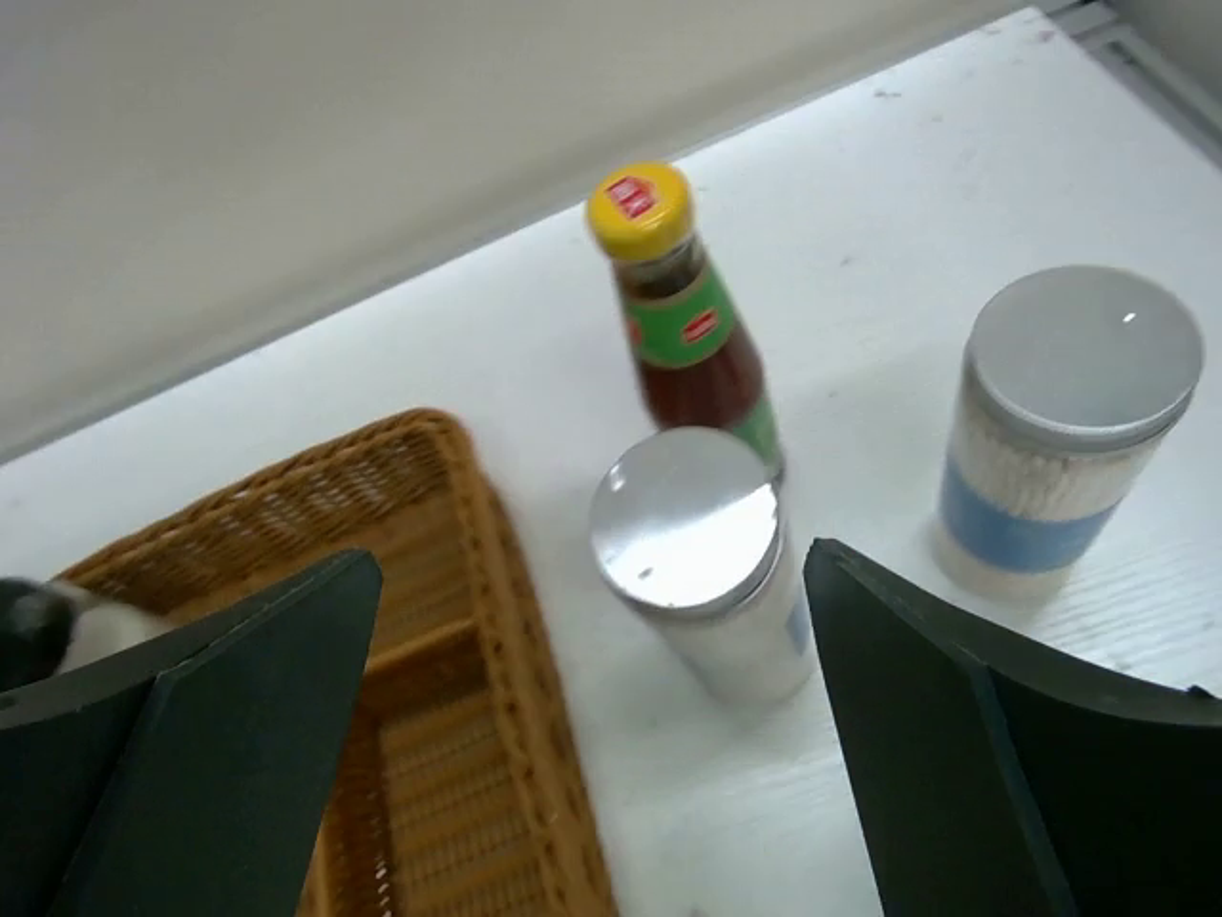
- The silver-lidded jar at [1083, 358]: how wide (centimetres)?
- 6.2 cm
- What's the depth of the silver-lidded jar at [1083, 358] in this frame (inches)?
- 8.1 in
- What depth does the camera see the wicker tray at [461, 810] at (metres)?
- 0.342 m
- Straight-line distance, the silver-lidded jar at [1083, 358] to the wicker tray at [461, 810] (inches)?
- 12.0 in
